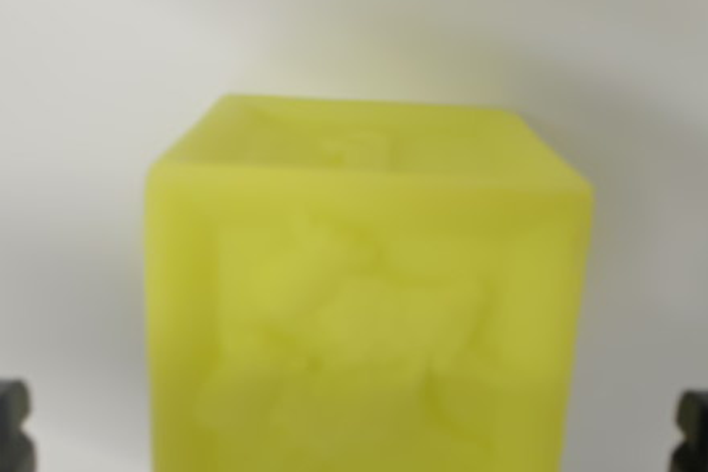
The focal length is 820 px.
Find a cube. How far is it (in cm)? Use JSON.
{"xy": [364, 265], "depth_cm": 10.7}
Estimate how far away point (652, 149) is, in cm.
15.4
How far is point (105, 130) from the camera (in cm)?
15.2
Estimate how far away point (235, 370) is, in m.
0.110
